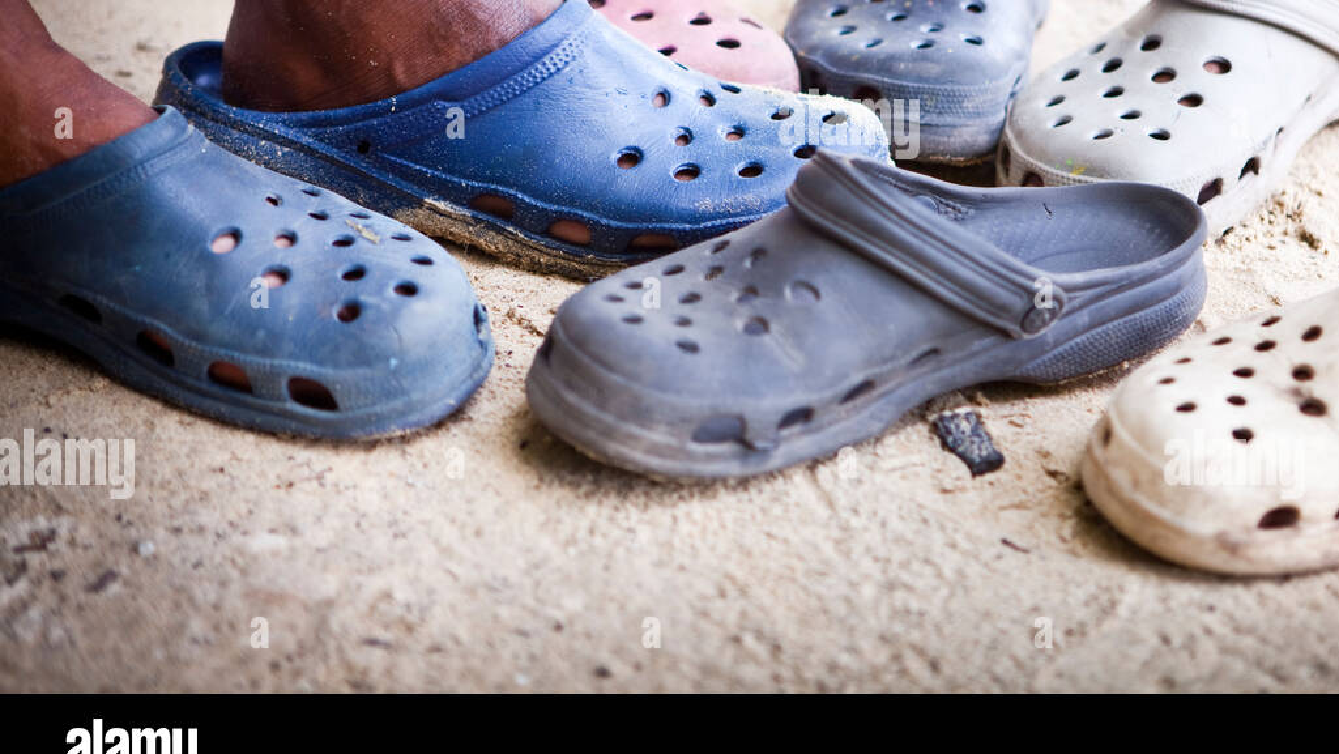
I need to know which of the white clog sandal at [1215, 80] and the heel strap on clog at [921, 243] is farther from the camera.
Answer:
The white clog sandal
What's the spatial distance between the rubber clog with holes at [548, 144] and the white clog sandal at [1215, 80]? Give it in inches.
Answer:
10.5 in
